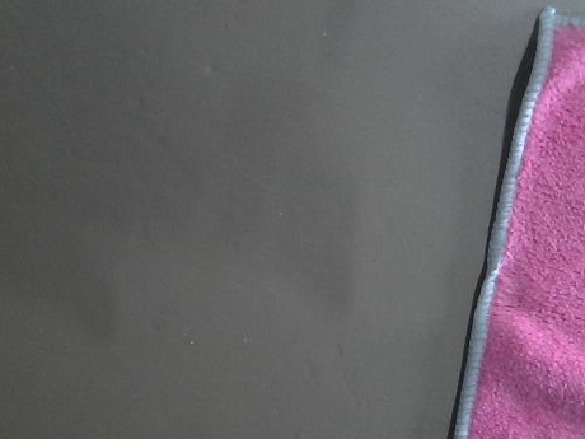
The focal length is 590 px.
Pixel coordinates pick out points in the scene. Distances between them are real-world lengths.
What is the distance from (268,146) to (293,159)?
0.01 m

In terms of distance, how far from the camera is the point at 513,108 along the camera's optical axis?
24.0 centimetres

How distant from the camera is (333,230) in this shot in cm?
23.7

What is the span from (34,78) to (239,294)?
112mm

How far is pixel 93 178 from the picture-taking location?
232 mm

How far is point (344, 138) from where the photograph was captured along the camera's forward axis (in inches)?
9.32

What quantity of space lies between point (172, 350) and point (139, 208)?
0.187 feet

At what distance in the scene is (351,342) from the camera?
9.39 inches

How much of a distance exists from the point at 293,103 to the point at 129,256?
0.286 feet

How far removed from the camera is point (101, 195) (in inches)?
9.13

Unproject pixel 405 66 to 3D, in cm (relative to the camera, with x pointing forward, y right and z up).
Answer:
(23.7, 4.5, 6.1)

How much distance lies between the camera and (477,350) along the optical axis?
0.24m

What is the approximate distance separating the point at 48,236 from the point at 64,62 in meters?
0.07

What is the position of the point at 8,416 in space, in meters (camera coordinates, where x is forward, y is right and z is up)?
(0.232, -0.108, -0.075)

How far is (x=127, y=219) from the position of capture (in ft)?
0.76

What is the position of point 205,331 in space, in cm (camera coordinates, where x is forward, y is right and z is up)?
(23.5, -3.4, -4.4)

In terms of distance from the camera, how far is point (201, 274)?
0.770 feet

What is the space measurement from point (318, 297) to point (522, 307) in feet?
0.28
